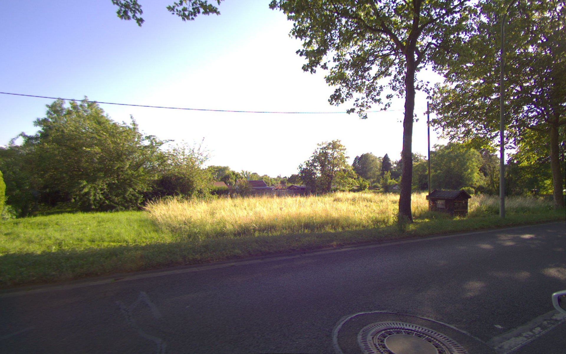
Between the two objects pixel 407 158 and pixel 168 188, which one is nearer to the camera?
pixel 407 158

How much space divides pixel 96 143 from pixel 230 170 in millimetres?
35593

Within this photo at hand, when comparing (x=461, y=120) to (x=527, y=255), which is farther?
(x=461, y=120)

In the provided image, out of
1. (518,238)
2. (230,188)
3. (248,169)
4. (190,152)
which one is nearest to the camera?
(518,238)

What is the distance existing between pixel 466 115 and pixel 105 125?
28.7 m

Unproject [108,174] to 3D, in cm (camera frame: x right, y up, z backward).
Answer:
(-1601, 42, -2635)

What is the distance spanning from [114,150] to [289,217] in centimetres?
1877

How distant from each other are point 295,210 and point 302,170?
38439 millimetres

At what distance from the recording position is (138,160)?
27.2 meters

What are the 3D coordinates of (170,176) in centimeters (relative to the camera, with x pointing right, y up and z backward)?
(-1211, 26, -3064)

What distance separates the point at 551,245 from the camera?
7209 millimetres

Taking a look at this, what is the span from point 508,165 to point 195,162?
45.3 meters

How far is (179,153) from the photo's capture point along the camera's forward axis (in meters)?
32.1

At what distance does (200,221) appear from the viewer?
1448cm

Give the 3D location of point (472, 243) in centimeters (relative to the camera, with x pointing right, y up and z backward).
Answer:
(468, -155, -727)

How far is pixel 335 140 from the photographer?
61109 mm

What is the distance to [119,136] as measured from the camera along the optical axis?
86.3 feet

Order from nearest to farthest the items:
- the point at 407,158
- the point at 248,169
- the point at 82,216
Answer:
the point at 407,158
the point at 82,216
the point at 248,169

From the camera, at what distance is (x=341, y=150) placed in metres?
58.4

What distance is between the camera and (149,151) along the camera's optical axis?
93.9 feet

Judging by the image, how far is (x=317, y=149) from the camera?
60730mm

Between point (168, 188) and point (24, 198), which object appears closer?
point (24, 198)

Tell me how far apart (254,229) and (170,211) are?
5.28 metres
